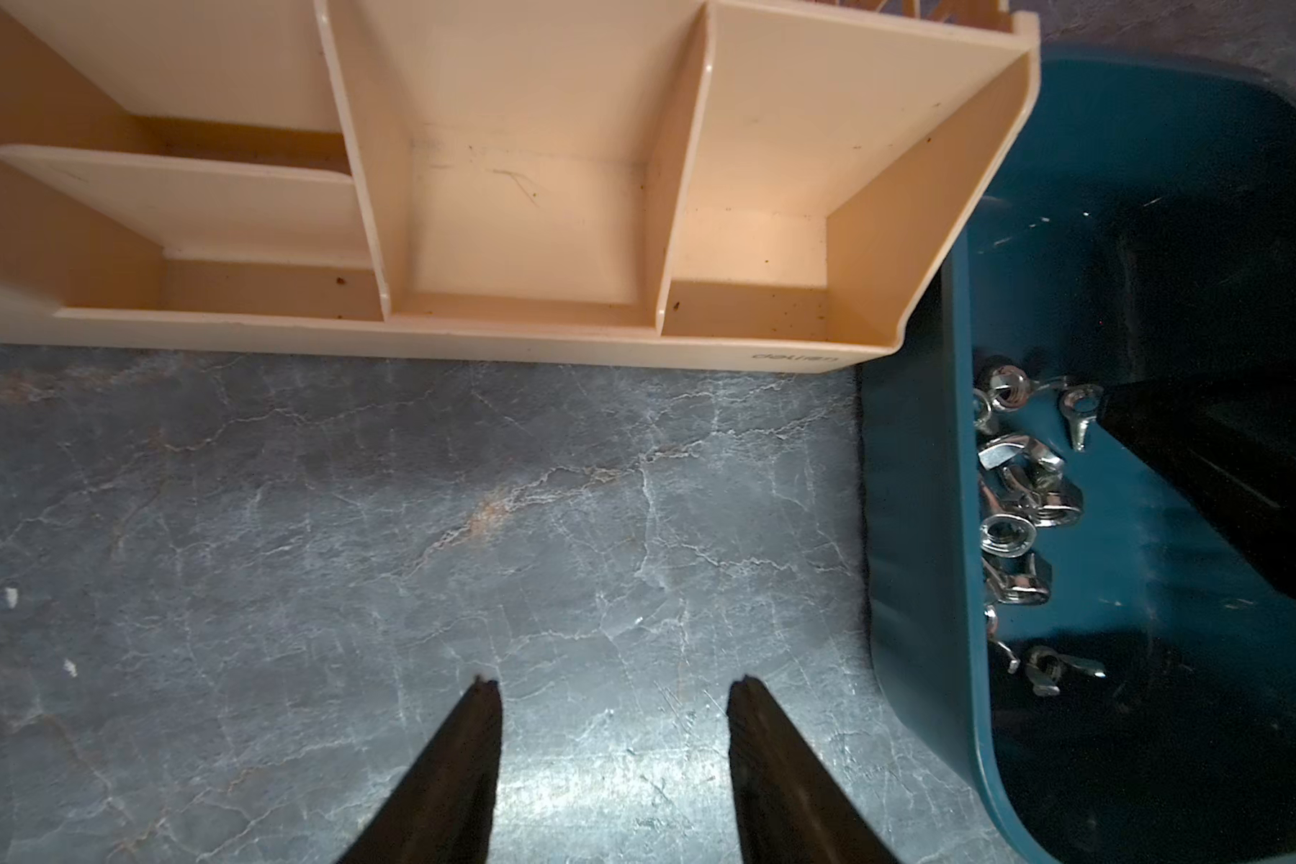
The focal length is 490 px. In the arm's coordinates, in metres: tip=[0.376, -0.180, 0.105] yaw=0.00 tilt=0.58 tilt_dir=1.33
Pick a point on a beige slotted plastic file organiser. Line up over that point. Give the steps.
Beige slotted plastic file organiser: pixel (190, 109)
Spot straight below the gripper: (577, 588)
Gap right in the picture ≈ -0.119 m
Gap up in the picture ≈ 0.144 m
Picture right, in the arm's axes = (cos(yaw), sin(yaw)) = (cos(0.00), sin(0.00)) = (1.000, 0.000)
Picture up, in the arm's axes = (-sin(yaw), cos(yaw)) = (0.000, 1.000)
Move = gap right · picture right + gap up · picture up = -0.119 · (1.000, 0.000) + 0.144 · (0.000, 1.000) = (-0.119, 0.144) m
Goal = tip + move = (0.376, -0.180) + (-0.119, 0.144) = (0.257, -0.036) m
Length of the move = √((-0.119)² + 0.144²) = 0.187 m
Lined up before moving (within 0.02 m)? 0.187 ≥ 0.02, so no
